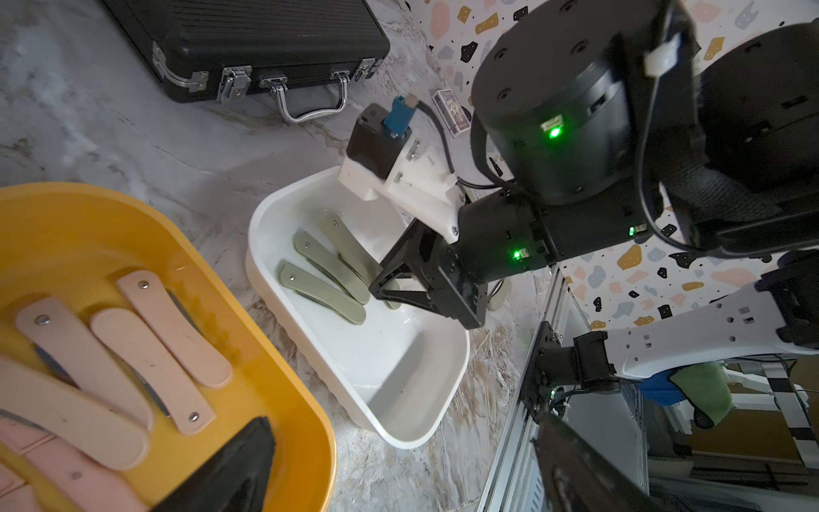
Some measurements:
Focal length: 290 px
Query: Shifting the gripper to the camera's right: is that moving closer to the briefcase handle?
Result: No
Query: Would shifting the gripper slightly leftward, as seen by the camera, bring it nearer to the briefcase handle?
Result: Yes
